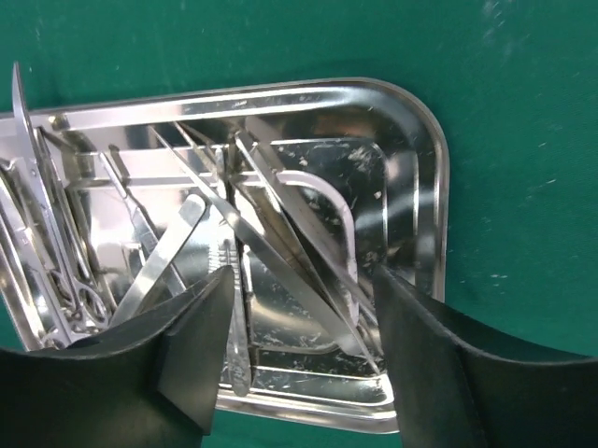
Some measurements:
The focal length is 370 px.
(1) For my depth test, please say which of the surface at (225, 314) and the surface at (239, 35) is the farther object. Use a full sentence.
Solution: Of the surface at (225, 314) and the surface at (239, 35), the more remote from the camera is the surface at (239, 35).
(2) Could you check if the surface at (141, 269) is closer to the camera than 120 mm?
Solution: No.
(3) Distance of the surface at (570, 216) from the lens? Use a full sentence.
Solution: The picture puts the surface at (570, 216) at a depth of 133 mm.
(4) Who's farther from the camera here, the surface at (78, 280) or the surface at (474, 32)? Use a full sentence.
Solution: Checking the surface at (78, 280) against the surface at (474, 32), the farther from the camera turns out to be the surface at (78, 280).
(5) distance from the surface at (239, 35) to the surface at (78, 280)? Use a full sentence.
Solution: The direct distance between the surface at (239, 35) and the surface at (78, 280) works out to 158 mm.
(6) Range to the surface at (483, 190)? Use a full sentence.
Solution: The picture puts the surface at (483, 190) at a depth of 138 mm.
(7) How far apart are the surface at (570, 216) and the surface at (483, 190) in real space, point to point? Use a full sentence.
Solution: The 3D distance between the surface at (570, 216) and the surface at (483, 190) comes to 32 mm.
